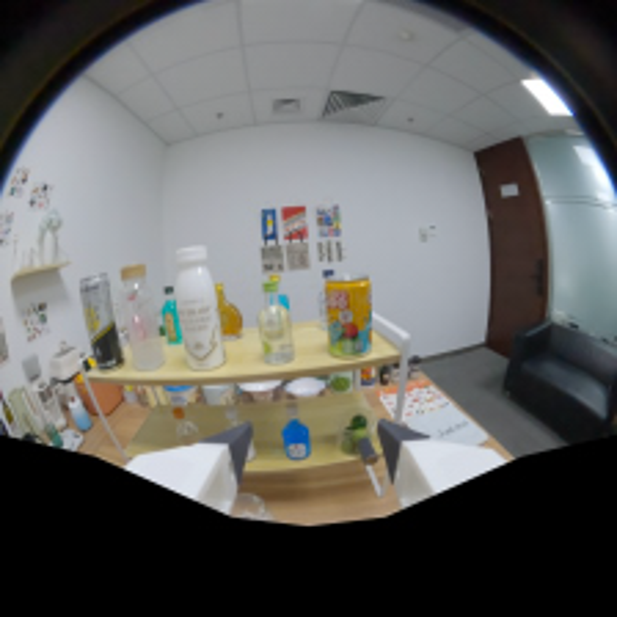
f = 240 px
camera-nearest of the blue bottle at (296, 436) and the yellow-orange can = the yellow-orange can
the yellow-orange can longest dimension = 9 centimeters
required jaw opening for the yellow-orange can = 5 centimeters
